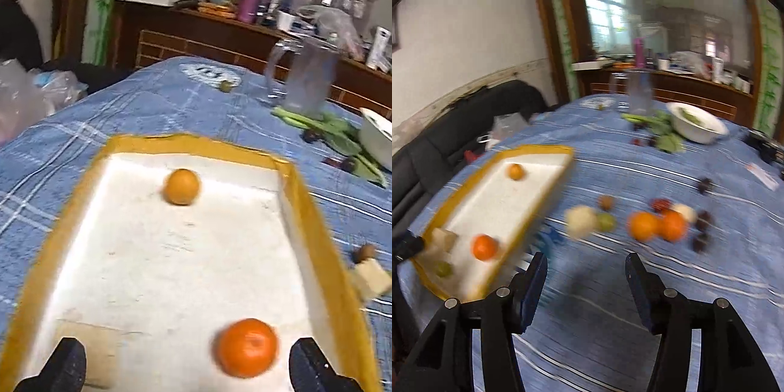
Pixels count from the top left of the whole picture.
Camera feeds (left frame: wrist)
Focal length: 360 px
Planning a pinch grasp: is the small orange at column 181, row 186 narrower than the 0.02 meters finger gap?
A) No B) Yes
A
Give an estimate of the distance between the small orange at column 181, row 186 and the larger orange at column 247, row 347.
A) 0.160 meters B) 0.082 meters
A
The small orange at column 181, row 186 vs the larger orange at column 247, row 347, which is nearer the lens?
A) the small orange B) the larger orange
B
